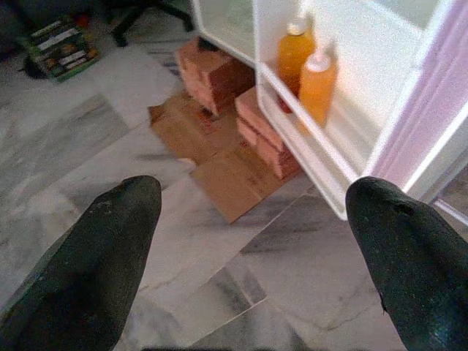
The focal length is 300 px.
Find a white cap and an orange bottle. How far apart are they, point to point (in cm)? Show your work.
White cap: pixel (297, 25), depth ~ 51.4 cm
Orange bottle: pixel (319, 72), depth ~ 49.6 cm
Difference in the image plane ~ 9.6 cm
Depth difference = 51.4 - 49.6 = 1.8 cm
Straight-line distance = sqrt(difference in the image plane**2 + depth difference**2) = sqrt(9.6**2 + 1.8**2) = 9.8 cm
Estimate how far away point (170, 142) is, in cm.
103.6
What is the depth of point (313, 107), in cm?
55.2
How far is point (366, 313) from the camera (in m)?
0.71
